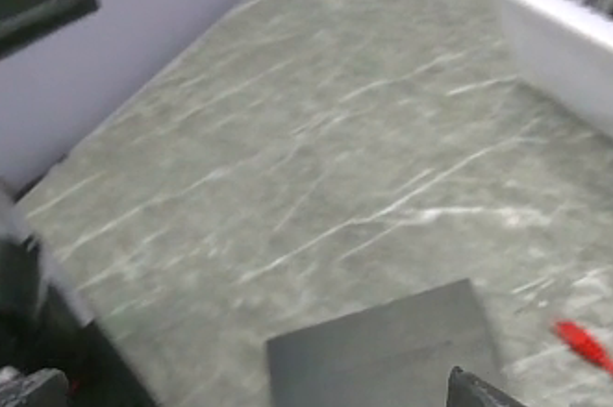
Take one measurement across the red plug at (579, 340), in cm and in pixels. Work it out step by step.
True size ≈ 4.1 cm
Edge pixels: (559, 320), (605, 365)
Size in pixels = sqrt((605 - 559)^2 + (365 - 320)^2) = 64 px
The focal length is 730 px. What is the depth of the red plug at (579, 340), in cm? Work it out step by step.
Distance = focal length * true size / size in pixels = 730 * 4.1 / 64 = 46.8 cm
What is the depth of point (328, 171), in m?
0.650
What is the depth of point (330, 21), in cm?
75.6
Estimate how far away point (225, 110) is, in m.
0.748
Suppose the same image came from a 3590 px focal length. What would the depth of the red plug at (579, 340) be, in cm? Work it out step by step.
Distance = focal length * true size / size in pixels = 3590 * 4.1 / 64 = 230.0 cm
